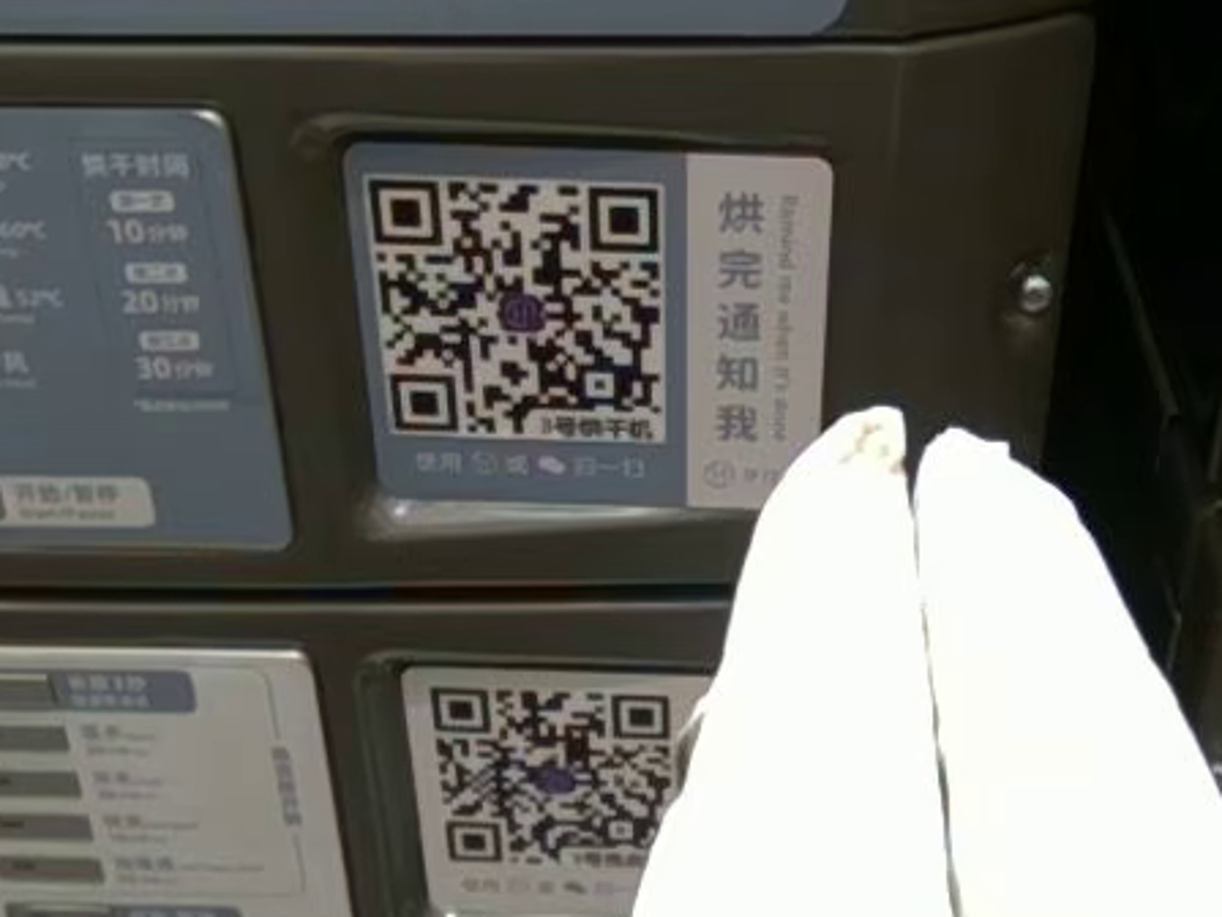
- What distance separates the QR code sticker at pixel column 519, row 263 from the camera? Report lengths in centimeters. Leave out the unit.
= 37.8
- How wide is the QR code sticker at pixel column 519, row 263, so I know how far to open the claw? Report lengths in centimeters. Leave out the unit.
= 6.2
